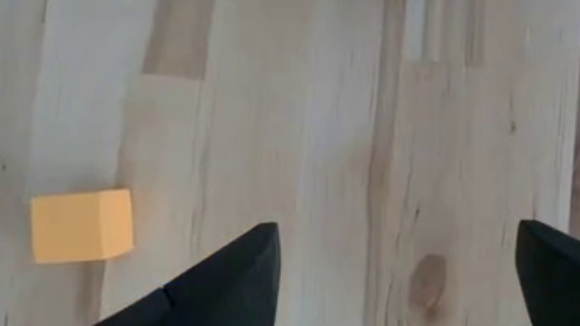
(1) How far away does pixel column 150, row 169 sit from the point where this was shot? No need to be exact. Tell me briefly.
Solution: Looks like 10 inches.
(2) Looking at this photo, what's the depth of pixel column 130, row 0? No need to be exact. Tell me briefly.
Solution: About 10 inches.
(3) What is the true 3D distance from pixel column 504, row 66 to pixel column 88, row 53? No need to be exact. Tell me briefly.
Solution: I get 8 inches.
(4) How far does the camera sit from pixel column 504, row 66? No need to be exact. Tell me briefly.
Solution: 9 inches from the camera.
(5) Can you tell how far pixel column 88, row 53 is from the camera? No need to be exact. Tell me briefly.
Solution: About 10 inches from the camera.
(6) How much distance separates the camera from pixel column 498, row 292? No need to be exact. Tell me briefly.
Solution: Pixel column 498, row 292 sits about 9 inches away.
